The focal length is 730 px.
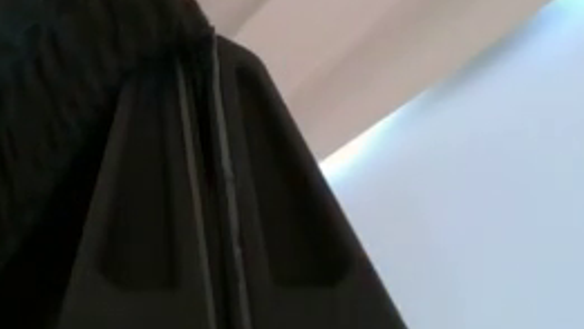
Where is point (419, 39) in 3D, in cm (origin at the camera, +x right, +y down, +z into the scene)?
(14.5, -14.9, 89.7)

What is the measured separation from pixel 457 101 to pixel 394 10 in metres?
0.135

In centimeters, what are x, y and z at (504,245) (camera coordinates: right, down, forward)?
(19.6, 7.4, 76.3)

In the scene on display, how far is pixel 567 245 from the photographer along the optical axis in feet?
2.308

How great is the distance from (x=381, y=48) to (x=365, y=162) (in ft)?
0.571

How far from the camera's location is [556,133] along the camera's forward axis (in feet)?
2.541

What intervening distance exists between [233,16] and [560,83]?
366 mm

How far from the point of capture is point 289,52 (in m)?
0.942

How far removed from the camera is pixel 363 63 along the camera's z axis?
0.946 metres

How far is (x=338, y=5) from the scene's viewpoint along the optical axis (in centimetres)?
87.5

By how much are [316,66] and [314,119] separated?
94 mm

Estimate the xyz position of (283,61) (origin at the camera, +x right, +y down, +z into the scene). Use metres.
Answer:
(-0.014, -0.135, 0.963)

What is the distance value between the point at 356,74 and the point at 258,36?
13.4 cm

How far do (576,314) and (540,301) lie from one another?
3.8cm

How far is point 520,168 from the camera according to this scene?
79.1 centimetres

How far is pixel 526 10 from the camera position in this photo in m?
0.829

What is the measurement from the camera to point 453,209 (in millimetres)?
845

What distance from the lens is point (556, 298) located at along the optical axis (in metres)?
0.689
